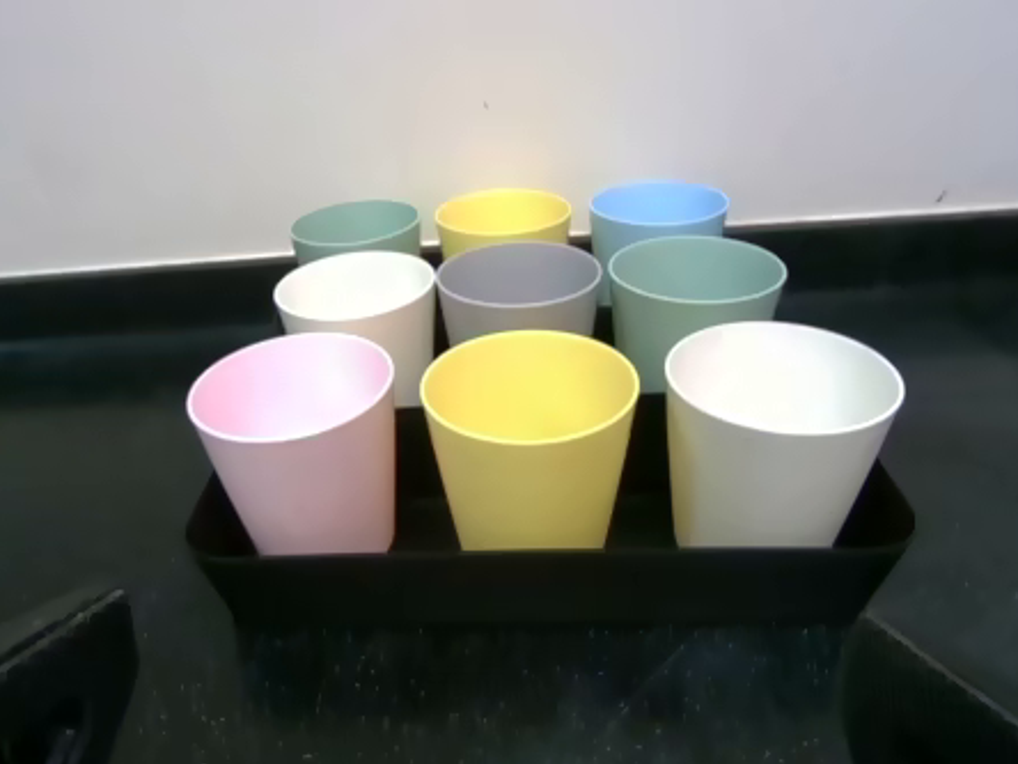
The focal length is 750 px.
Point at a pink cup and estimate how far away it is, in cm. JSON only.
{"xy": [290, 402], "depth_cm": 31.3}
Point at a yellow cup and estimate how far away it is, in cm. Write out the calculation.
Pixel: (528, 393)
Opposite edges: (530, 331), (530, 547)
Size in the image = 547 − 331 = 216 px
Actual size ≈ 8.6 cm
Depth = focal length × actual size / size in the image = 750 × 8.6 / 216 = 29.9 cm
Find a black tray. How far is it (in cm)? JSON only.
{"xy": [645, 583], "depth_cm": 27.2}
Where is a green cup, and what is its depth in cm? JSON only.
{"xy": [718, 278], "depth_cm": 37.4}
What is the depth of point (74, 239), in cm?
53.0
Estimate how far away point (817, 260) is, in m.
0.515
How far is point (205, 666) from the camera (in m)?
0.284
